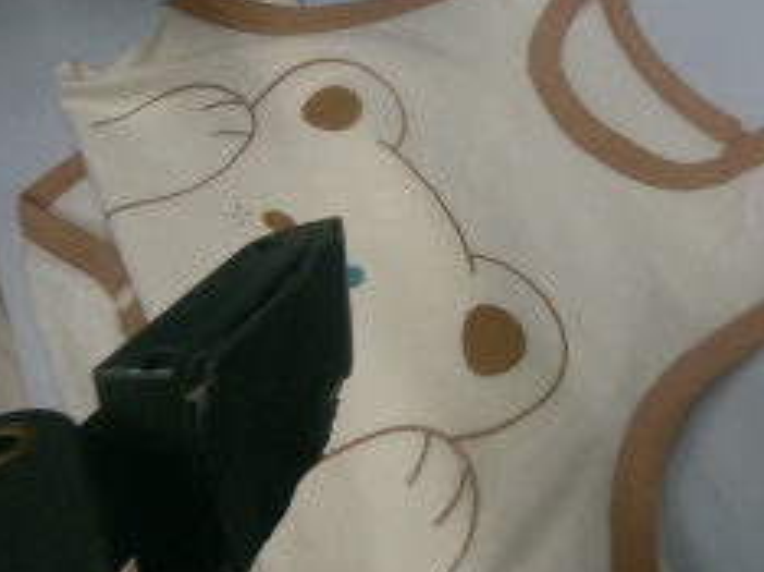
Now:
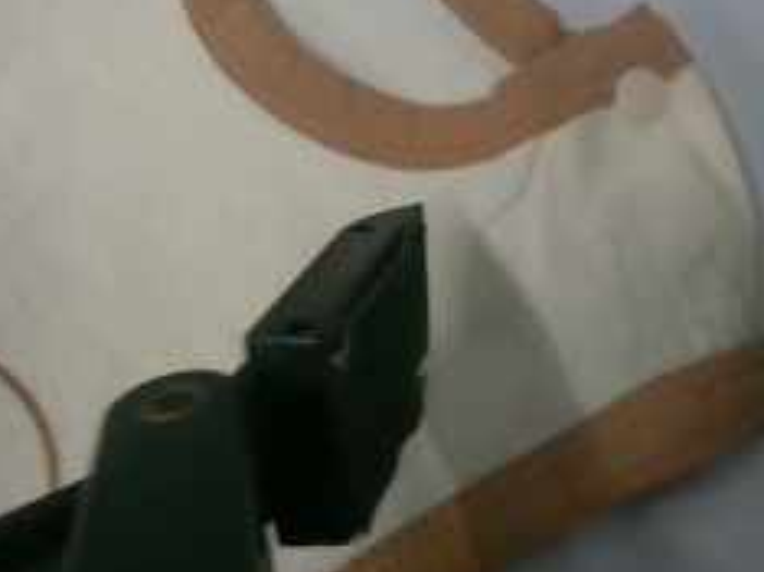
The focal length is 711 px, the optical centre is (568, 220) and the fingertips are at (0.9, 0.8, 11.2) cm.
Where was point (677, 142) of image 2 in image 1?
out of view
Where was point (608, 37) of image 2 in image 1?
out of view
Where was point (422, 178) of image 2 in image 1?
[692, 193]
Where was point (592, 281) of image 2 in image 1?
out of view
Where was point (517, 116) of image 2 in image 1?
[735, 166]
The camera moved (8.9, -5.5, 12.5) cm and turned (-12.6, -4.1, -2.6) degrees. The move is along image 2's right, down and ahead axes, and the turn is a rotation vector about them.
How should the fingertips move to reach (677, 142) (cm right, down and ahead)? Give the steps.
In image 1: out of view, so can't triangulate
Depth by eye ≈ 11.8 cm
Right of the camera = (x − centre x) × depth / focal length = (677 − 568) × 11.8 / 711 = 1.8 cm
Down from the camera = (y − centre y) × depth / focal length = (142 − 220) × 11.8 / 711 = -1.3 cm
Offset = (right, down, depth) − fingertips = (1.8, -1.3, 11.8) − (0.9, 0.8, 11.2) = (0.9, -2.1, 0.6) cm
Would closing now pinch that exact spot? no
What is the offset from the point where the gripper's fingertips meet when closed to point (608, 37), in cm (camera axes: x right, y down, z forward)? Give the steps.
In image 1: out of view, so can't triangulate
Depth by eye ≈ 11.8 cm
Right of the camera = (x − centre x) × depth / focal length = (608 − 568) × 11.8 / 711 = 0.7 cm
Down from the camera = (y − centre y) × depth / focal length = (37 − 220) × 11.8 / 711 = -3.0 cm
Offset = (right, down, depth) − fingertips = (0.7, -3.0, 11.8) − (0.9, 0.8, 11.2) = (-0.2, -3.8, 0.6) cm
Would closing now pinch that exact spot? no
